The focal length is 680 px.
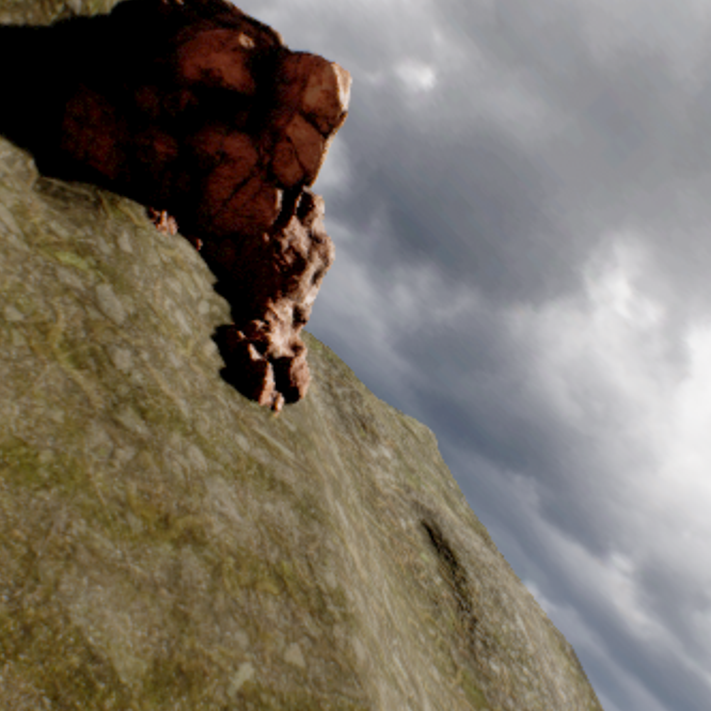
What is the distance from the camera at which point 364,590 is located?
2121 centimetres

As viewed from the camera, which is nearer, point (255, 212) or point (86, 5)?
point (86, 5)

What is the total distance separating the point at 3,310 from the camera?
577 inches

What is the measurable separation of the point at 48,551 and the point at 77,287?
6.94 meters

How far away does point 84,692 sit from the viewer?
11.3 metres

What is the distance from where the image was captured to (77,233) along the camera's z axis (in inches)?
720

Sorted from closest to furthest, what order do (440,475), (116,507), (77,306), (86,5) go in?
(116,507), (77,306), (86,5), (440,475)

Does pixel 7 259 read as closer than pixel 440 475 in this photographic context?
Yes

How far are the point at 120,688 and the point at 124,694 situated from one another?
4.8 inches

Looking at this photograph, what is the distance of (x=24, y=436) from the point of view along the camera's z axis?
13367 millimetres

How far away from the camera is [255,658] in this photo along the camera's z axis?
47.8ft

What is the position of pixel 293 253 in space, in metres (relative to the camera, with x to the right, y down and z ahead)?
(-2.23, -3.93, 26.30)

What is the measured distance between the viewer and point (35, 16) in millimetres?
19471

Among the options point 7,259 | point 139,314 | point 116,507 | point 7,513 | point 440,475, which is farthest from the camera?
point 440,475

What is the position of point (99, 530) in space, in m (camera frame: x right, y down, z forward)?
(-4.63, 3.20, 13.48)

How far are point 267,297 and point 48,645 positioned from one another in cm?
1522

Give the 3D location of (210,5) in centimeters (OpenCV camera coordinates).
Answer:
(-533, -1317, 2599)

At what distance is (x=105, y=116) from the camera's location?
21.3m

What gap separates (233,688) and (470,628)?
2568 cm

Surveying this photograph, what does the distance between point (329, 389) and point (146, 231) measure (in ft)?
91.0

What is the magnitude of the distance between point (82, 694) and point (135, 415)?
6.27 metres

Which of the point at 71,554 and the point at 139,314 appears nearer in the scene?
the point at 71,554

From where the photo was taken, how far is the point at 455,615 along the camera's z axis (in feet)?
119
